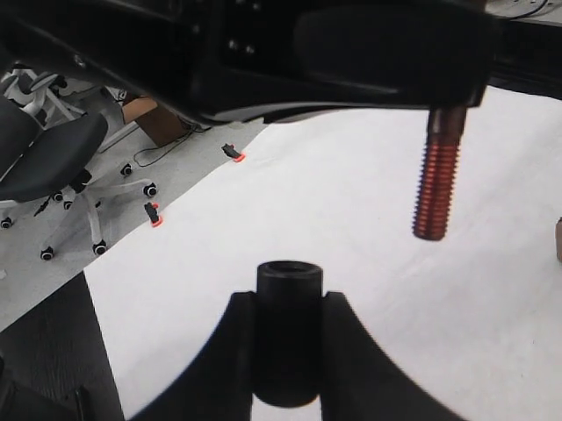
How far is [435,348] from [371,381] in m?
0.346

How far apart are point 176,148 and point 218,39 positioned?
2.644 metres

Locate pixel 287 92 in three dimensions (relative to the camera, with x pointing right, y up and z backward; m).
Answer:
(0.000, 0.023, -0.102)

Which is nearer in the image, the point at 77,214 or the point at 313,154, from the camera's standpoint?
the point at 313,154

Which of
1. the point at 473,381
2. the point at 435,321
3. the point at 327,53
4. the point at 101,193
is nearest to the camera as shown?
the point at 327,53

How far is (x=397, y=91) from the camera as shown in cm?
10.3

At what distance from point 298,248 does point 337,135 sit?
0.215 meters

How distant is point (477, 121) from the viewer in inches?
22.05

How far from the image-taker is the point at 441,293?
1.371ft

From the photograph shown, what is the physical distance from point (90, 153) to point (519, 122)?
1866 millimetres

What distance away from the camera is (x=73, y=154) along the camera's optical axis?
1.911m

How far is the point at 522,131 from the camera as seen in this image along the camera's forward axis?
0.517 meters

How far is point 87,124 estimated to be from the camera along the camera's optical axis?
2.083 m

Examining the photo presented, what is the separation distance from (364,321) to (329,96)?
368mm

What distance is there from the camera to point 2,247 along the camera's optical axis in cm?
268.5

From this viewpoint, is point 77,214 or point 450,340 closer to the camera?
point 450,340

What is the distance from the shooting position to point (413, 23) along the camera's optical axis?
10.1 cm

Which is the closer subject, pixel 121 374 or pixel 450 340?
pixel 450 340

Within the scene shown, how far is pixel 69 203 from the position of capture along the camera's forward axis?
2675 mm

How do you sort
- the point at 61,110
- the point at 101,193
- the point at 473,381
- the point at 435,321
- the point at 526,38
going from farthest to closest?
the point at 61,110 → the point at 101,193 → the point at 526,38 → the point at 435,321 → the point at 473,381

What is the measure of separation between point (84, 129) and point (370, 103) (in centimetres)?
218.4

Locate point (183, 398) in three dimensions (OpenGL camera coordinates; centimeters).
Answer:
(-1.7, -3.4, -7.2)

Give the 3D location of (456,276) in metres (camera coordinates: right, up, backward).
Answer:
(0.165, -0.083, -0.423)
